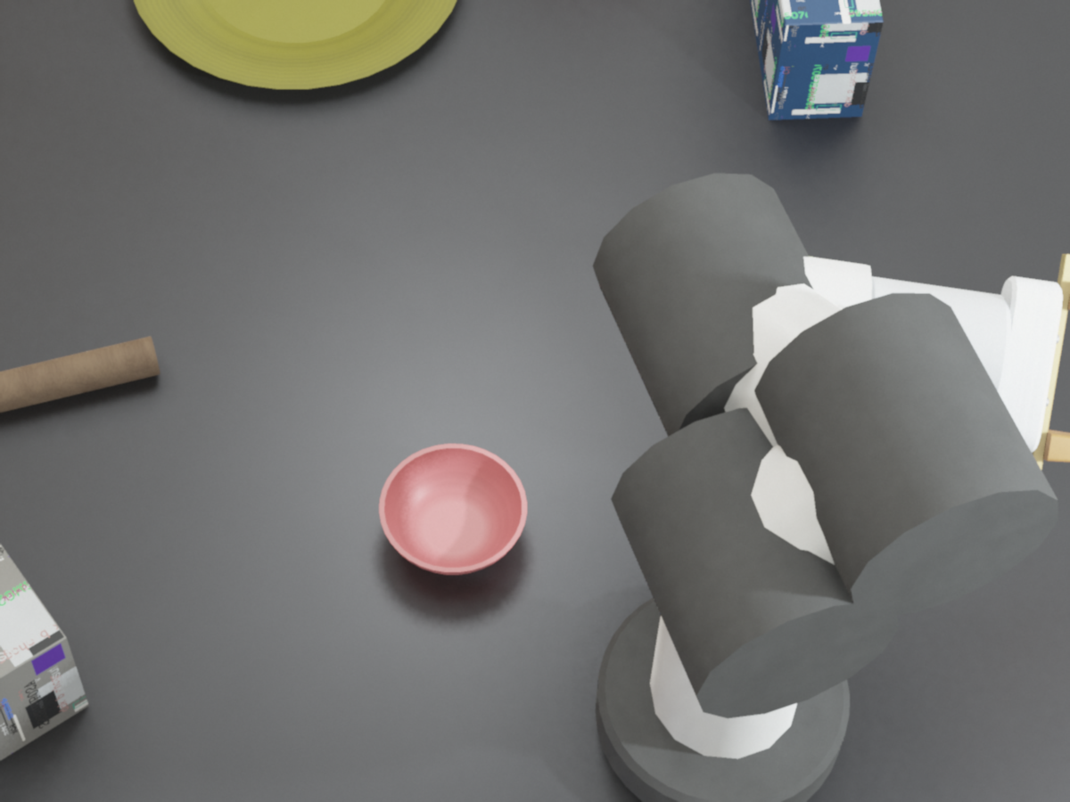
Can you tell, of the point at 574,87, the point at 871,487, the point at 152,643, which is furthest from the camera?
the point at 574,87

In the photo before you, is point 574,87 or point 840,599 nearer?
point 840,599

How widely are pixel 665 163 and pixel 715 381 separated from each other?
41.7 centimetres

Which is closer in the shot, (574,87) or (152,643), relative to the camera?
(152,643)

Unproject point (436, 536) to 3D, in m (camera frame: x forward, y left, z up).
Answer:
(1.398, 0.060, -0.082)

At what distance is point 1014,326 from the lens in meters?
1.223

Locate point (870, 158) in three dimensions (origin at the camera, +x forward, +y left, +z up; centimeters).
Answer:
(156.7, -22.8, 16.5)

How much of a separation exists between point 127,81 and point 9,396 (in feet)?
0.902

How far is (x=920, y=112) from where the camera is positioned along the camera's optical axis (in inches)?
62.56

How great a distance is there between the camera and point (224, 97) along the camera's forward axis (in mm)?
1581

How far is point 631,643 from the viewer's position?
4.358ft

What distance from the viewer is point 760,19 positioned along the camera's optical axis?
159.7cm

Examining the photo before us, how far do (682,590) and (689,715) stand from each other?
142 millimetres

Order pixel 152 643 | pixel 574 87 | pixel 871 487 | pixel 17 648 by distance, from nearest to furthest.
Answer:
pixel 871 487
pixel 17 648
pixel 152 643
pixel 574 87

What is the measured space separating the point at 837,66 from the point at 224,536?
0.515m

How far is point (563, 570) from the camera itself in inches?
54.81

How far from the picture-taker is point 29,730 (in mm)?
1313

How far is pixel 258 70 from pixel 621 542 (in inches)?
16.99

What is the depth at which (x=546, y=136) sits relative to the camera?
157.0 centimetres

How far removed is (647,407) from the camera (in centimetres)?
145.6

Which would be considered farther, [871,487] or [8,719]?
[8,719]

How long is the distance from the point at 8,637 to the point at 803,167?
2.058 feet

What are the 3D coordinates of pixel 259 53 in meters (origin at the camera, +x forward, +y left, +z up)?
(1.589, 0.190, 0.239)
